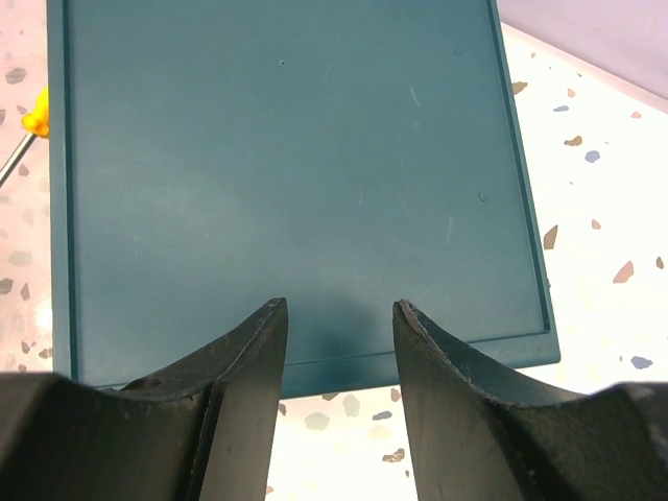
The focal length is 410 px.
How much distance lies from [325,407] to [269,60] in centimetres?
26.1

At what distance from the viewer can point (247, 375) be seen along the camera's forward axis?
8.9 centimetres

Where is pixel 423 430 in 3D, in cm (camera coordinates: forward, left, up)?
(9.6, -1.9, -4.1)

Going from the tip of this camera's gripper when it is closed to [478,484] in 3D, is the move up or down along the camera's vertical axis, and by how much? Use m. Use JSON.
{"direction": "down", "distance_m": 0.018}

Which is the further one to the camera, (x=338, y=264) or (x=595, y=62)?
(x=595, y=62)

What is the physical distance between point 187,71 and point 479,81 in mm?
149

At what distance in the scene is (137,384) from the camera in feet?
0.238

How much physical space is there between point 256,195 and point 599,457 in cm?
17.9

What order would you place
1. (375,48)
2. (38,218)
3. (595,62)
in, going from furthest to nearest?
(595,62), (38,218), (375,48)

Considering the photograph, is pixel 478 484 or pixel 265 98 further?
pixel 265 98

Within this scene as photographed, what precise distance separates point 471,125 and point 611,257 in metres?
0.251

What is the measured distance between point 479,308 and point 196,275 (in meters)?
0.134

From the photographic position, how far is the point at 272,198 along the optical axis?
7.76 inches

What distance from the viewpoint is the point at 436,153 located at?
0.672 feet

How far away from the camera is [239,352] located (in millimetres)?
93

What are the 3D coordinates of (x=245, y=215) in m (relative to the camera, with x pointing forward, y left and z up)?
(0.195, 0.046, 0.020)

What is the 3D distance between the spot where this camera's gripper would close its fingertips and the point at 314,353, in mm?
47

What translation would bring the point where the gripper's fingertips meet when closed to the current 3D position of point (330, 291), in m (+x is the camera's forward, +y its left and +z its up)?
(0.043, 0.004, 0.002)

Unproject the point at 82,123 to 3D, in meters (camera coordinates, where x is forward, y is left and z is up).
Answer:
(0.197, 0.126, 0.065)

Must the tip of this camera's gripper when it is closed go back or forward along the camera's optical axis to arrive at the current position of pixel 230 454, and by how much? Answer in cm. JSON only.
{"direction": "back", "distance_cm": 7.3}

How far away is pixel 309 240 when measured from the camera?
19.5cm

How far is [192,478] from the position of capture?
0.209 feet

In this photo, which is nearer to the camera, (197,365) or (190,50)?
(197,365)

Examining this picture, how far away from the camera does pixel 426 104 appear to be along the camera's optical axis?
208mm

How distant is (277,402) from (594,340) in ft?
1.103

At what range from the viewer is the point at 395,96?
0.208 metres

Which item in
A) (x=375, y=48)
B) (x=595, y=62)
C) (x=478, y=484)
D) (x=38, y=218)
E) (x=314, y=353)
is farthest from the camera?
(x=595, y=62)
